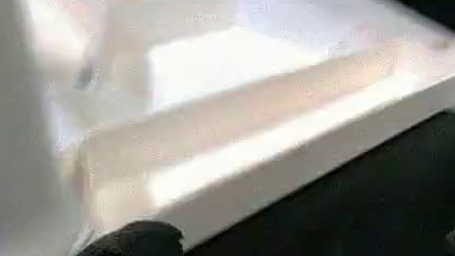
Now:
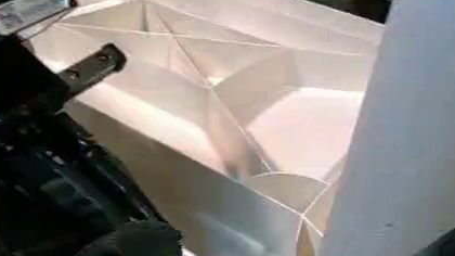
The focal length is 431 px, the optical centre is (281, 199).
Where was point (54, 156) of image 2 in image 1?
out of view
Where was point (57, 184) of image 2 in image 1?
out of view
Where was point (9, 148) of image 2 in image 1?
out of view
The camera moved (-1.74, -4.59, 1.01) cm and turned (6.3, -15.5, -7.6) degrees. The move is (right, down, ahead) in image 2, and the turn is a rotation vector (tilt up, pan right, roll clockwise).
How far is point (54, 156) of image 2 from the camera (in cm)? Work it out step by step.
Match in image 1: out of view, so can't triangulate
Depth by eye ≈ 20.1 cm
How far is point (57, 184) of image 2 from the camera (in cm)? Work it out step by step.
Match in image 1: out of view, so can't triangulate
Depth by eye ≈ 19.5 cm
